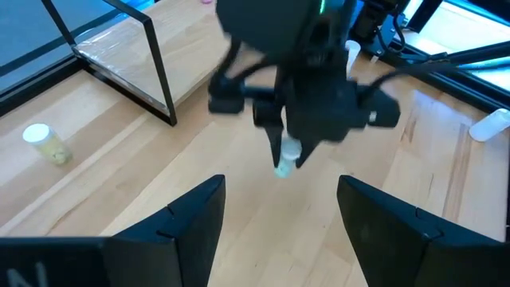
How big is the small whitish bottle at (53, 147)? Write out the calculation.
Physical size: about 6.3 cm
Opposite edges: (29, 127), (68, 159)
Size in pixels = sqrt((68 - 29)^2 + (159 - 127)^2) = 50 px
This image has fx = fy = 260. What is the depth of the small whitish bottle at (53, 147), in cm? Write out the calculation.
Distance from the camera = focal length * physical size / size in pixels = 260 * 6.3 / 50 = 32.8 cm
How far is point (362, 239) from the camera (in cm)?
8.3
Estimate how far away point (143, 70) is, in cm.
39.7
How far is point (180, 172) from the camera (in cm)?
36.5
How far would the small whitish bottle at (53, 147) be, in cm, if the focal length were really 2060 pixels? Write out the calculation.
Distance from the camera = focal length * physical size / size in pixels = 2060 * 6.3 / 50 = 259.6 cm
